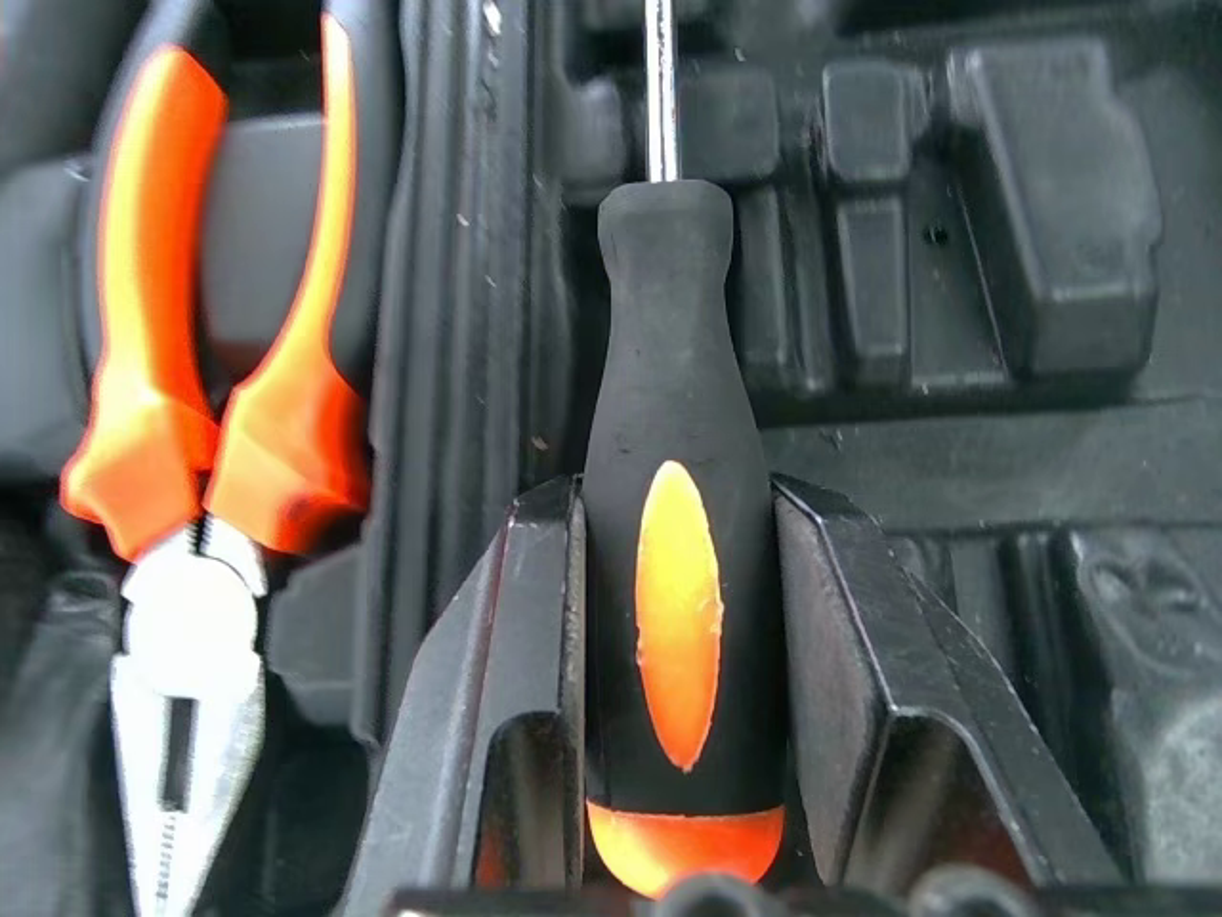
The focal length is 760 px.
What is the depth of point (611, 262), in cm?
9.2
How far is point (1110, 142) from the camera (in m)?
0.10
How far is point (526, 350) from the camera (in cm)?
10.8
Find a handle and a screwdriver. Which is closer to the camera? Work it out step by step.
Handle: at (291, 476), depth ≈ 10.7 cm
Screwdriver: at (684, 686), depth ≈ 7.5 cm
Depths: 7.5 < 10.7
Closer to the camera: screwdriver
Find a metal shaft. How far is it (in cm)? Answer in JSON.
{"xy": [669, 153], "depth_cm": 11.3}
